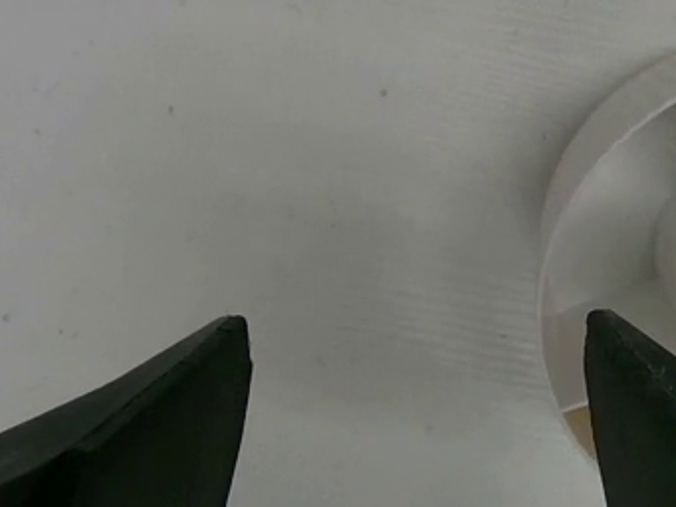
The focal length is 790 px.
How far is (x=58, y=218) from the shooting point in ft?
1.16

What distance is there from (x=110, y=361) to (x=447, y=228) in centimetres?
16.7

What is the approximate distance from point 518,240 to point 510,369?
5.7 centimetres

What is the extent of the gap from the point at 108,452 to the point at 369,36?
0.756 ft

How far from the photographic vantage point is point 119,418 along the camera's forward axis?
0.10 meters

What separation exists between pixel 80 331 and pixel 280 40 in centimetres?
16.3

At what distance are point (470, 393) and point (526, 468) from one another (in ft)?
0.14

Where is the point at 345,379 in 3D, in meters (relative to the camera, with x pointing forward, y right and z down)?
(0.346, 0.004, 0.055)

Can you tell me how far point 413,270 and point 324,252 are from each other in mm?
38

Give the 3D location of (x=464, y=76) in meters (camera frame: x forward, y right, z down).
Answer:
(0.290, 0.048, -0.067)

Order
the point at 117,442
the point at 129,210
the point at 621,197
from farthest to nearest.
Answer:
the point at 129,210, the point at 621,197, the point at 117,442

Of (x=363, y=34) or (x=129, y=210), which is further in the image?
(x=129, y=210)

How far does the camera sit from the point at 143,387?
110 mm

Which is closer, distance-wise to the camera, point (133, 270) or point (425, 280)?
point (425, 280)

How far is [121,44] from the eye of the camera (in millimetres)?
320

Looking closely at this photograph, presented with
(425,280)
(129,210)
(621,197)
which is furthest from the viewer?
(129,210)

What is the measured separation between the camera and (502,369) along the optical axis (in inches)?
12.85

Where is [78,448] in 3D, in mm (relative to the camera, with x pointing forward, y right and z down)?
(89, -28, 21)

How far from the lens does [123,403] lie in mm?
104

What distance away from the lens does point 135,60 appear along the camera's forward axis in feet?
1.05

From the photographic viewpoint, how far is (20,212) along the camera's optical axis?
356 millimetres

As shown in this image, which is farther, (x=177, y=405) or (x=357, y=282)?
(x=357, y=282)

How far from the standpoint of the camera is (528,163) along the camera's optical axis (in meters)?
0.30
